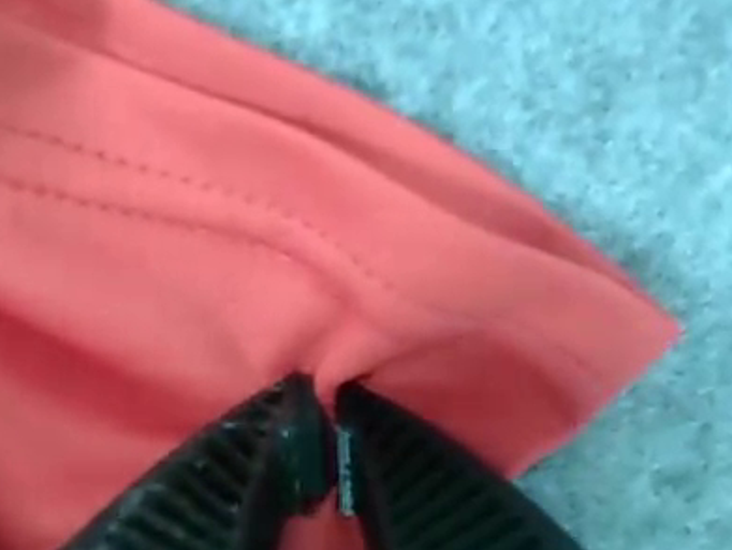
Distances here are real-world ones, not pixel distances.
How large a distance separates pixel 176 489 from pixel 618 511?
0.067 m

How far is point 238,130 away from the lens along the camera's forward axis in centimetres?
10.1

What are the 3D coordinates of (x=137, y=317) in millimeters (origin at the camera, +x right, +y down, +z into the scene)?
(-30, 6, 114)

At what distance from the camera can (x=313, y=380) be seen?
0.118m

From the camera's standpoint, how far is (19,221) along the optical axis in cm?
10.9

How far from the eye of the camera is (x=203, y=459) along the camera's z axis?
10.2 centimetres

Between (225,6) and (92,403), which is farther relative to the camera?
(92,403)

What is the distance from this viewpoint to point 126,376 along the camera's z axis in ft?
0.390

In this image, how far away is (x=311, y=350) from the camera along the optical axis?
0.117 metres

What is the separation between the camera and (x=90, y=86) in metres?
0.102

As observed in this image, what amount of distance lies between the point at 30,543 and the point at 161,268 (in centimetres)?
5.0

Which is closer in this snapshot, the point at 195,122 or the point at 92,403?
the point at 195,122

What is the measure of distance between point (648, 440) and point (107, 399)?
3.05 inches

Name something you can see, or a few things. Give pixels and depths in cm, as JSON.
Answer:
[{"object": "red shirt", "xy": [77, 225], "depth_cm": 10.9}]

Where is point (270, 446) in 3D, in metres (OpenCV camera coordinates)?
(-0.012, 0.021, 0.104)

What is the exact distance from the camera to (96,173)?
0.106m
